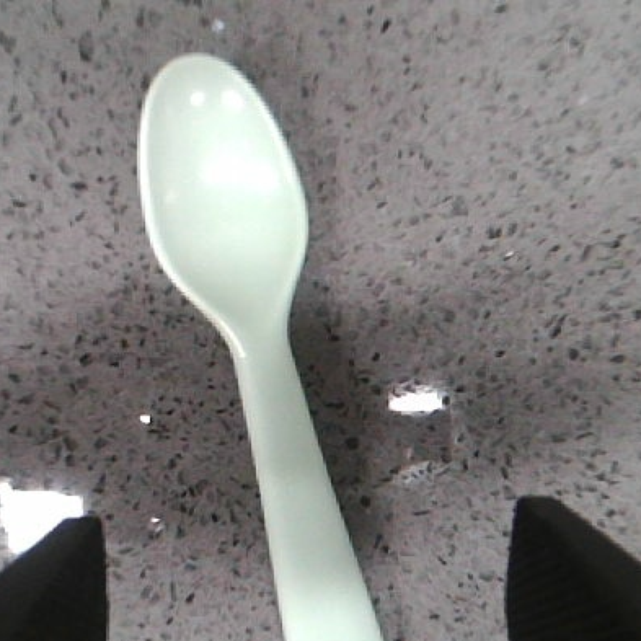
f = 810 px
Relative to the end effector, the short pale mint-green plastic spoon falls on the left.
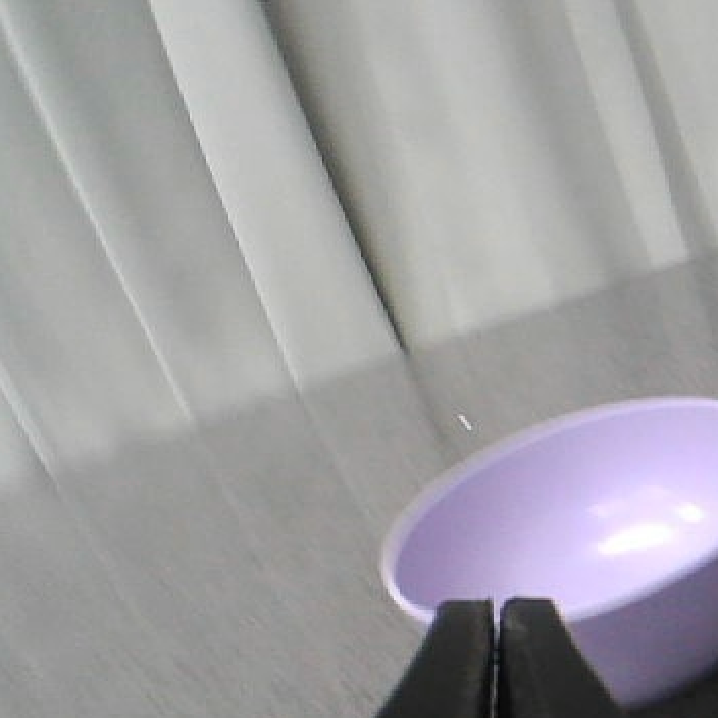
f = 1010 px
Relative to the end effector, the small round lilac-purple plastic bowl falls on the right.
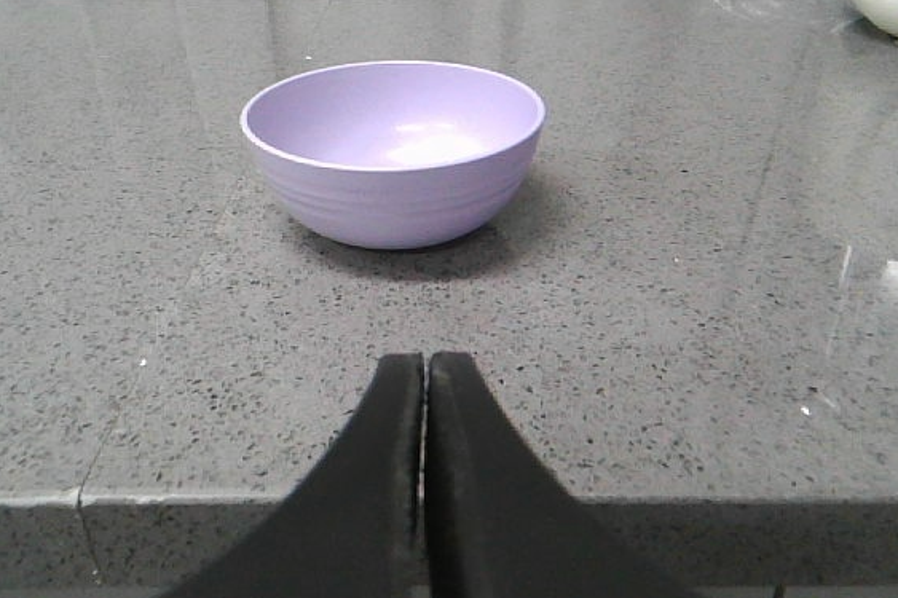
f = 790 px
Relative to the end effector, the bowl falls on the left.
